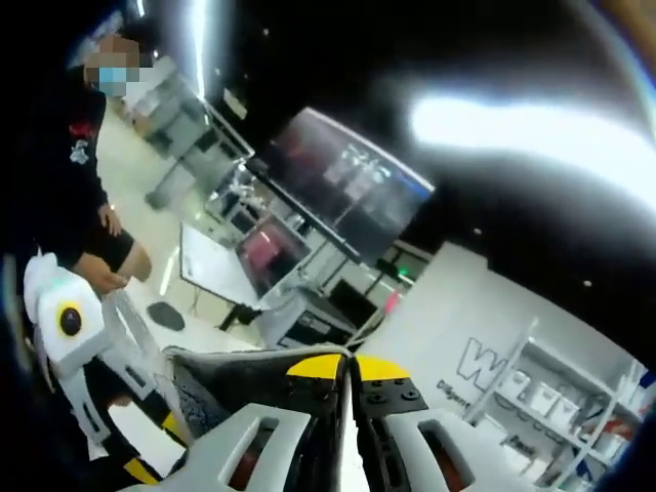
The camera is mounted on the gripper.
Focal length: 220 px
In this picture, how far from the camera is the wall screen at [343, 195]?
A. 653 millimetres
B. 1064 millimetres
A. 653 millimetres
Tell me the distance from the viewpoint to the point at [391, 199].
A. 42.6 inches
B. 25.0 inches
B. 25.0 inches
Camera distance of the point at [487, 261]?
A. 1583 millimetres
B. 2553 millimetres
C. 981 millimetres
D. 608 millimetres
B. 2553 millimetres
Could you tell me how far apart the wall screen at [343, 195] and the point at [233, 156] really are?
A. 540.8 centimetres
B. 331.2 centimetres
A. 540.8 centimetres
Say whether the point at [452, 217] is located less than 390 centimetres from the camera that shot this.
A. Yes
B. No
A. Yes
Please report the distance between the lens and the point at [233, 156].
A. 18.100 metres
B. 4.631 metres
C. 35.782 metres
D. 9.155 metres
B. 4.631 metres
